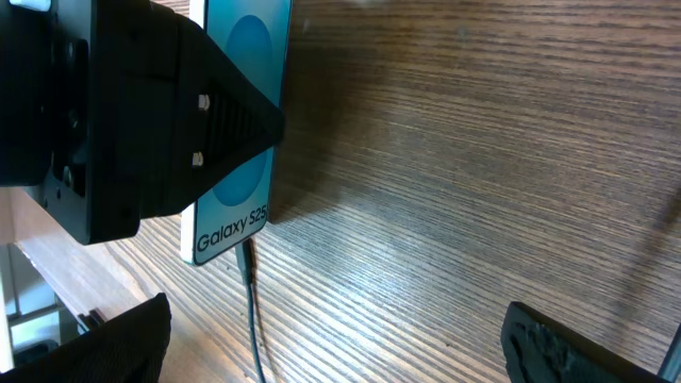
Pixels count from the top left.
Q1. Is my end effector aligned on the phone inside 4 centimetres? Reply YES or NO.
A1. NO.

